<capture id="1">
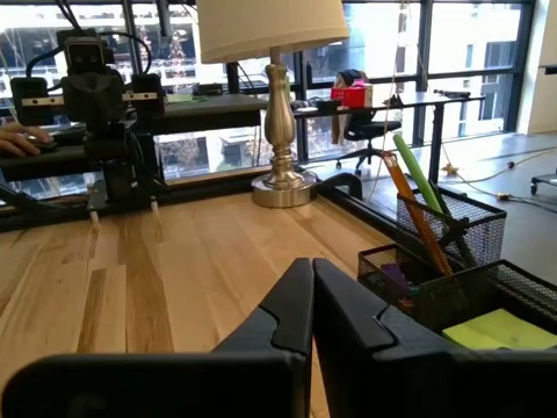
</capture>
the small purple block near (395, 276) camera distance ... 17.0 inches
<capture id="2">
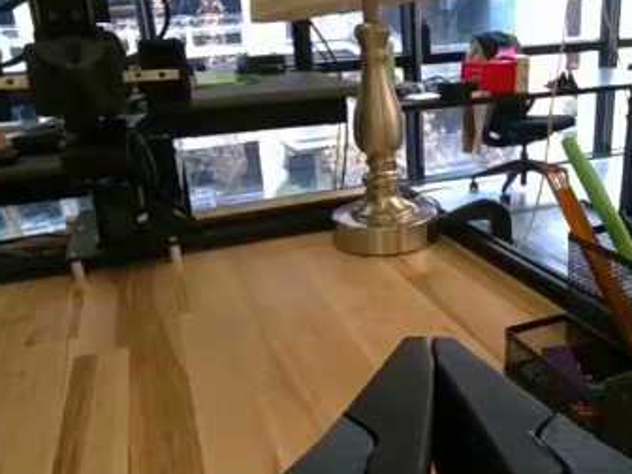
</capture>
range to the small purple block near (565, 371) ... 15.7 inches
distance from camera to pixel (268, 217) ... 32.0 inches
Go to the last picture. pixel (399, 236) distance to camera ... 26.7 inches
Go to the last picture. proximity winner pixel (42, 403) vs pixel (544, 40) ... pixel (42, 403)
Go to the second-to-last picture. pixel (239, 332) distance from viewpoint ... 2.5 inches
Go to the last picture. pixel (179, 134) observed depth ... 40.8 inches
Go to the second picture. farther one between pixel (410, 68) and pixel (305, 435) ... pixel (410, 68)
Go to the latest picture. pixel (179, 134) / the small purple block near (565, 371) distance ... 31.1 inches
